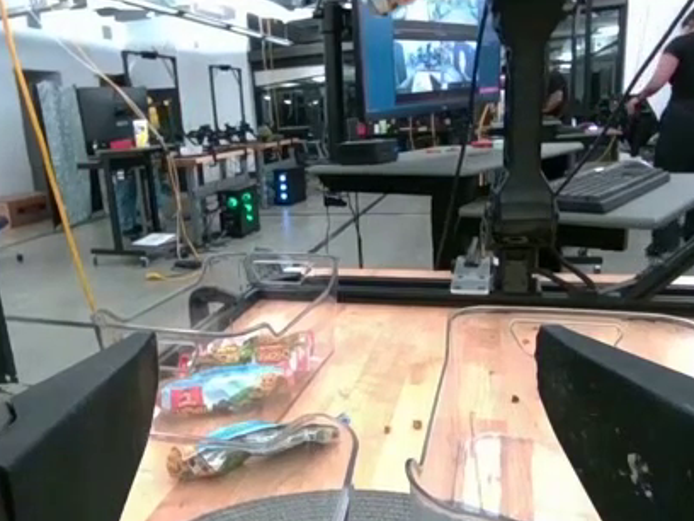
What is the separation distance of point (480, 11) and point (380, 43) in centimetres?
48.3

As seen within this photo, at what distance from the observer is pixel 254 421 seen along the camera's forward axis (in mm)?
457

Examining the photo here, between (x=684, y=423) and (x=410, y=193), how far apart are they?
1.139 m

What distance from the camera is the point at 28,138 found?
514.5 cm

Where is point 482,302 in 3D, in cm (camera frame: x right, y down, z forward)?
(17.8, 5.5, 75.9)

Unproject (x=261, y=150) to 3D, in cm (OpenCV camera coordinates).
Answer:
(-76.2, -96.3, 477.5)

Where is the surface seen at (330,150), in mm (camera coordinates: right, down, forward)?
(-42, -262, 1316)

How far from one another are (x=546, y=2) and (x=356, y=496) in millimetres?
560

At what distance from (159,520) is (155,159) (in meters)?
3.771

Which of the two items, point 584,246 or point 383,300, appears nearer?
point 383,300

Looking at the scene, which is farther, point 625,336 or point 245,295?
point 245,295

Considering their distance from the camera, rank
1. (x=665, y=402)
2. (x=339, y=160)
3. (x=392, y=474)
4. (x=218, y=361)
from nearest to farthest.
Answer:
(x=665, y=402) → (x=392, y=474) → (x=218, y=361) → (x=339, y=160)

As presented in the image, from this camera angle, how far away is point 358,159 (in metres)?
1.280

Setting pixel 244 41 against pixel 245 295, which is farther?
pixel 244 41

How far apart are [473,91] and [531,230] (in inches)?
33.19

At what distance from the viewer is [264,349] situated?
1.845 feet

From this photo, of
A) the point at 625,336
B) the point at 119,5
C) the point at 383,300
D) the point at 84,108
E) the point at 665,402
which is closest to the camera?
the point at 665,402

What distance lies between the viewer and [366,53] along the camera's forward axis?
1.146m

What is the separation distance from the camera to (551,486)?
1.318 feet

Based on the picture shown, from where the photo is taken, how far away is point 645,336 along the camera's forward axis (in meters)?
0.642

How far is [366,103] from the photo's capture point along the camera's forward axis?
1176 millimetres

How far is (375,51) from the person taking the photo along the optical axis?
1.172 metres

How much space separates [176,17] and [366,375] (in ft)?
16.645
